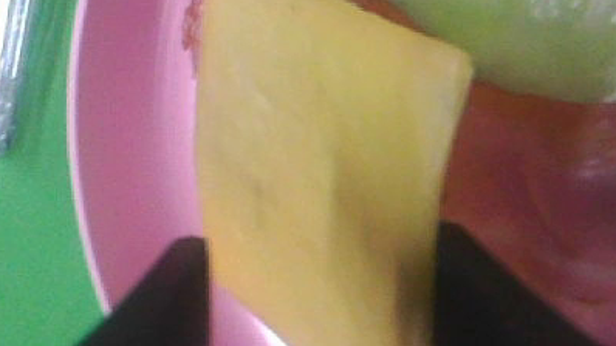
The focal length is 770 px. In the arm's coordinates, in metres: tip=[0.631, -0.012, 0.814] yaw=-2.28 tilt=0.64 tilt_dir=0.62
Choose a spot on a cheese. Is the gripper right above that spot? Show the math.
Cheese: pixel (310, 207)
Where the gripper would land: (347, 258)
Offset right in the image ≈ -0.012 m
Offset up in the image ≈ 0.004 m
Image right, in the arm's axes = (cos(yaw), sin(yaw)) = (cos(-2.28), sin(-2.28)) = (-0.651, -0.759)
Image up, in the arm's axes = (-sin(yaw), cos(yaw)) = (0.759, -0.651)
Move = offset right * image right + offset up * image up = -0.012 * (-0.651, -0.759) + 0.004 * (0.759, -0.651) = (0.011, 0.007) m
Target = tip + move = (0.631, -0.012) + (0.011, 0.007) = (0.642, -0.005) m
Distance to move = sqrt(0.011^2 + 0.007^2) = 0.013 m
Lined up (within 0.02 m)? 0.013 < 0.02, so yes
